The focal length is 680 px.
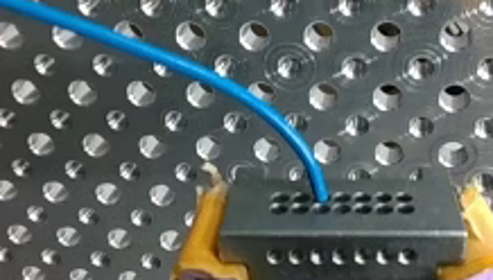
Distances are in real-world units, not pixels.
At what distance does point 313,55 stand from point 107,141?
3.18 inches

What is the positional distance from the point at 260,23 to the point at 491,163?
0.084 m

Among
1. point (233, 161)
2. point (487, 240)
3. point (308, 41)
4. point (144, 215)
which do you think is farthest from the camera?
point (144, 215)

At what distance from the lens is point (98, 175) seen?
0.818ft

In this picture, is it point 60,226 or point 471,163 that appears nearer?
point 471,163

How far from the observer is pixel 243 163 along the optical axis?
232 mm

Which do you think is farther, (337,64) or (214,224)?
(337,64)

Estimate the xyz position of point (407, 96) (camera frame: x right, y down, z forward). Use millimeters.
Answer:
(49, -13, 204)

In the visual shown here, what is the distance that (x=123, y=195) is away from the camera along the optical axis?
0.251m

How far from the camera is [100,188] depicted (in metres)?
0.254

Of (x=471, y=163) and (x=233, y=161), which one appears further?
(x=233, y=161)

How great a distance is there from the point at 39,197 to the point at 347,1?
0.138 m

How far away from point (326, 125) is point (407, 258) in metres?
0.099

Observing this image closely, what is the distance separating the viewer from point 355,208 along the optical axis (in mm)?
126

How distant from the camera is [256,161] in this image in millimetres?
230

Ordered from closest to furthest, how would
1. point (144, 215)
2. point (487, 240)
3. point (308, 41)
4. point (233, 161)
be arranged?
point (487, 240)
point (308, 41)
point (233, 161)
point (144, 215)

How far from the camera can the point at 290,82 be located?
0.211 meters

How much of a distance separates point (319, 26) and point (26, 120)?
0.109m

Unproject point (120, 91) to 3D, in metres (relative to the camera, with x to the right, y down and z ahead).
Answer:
(-0.041, -0.016, 0.229)

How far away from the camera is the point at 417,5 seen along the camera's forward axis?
19.0cm

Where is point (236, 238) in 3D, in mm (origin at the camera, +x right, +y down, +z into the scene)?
(-2, 17, 122)

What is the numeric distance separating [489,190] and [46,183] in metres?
0.156

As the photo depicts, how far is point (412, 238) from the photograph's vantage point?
0.118 meters
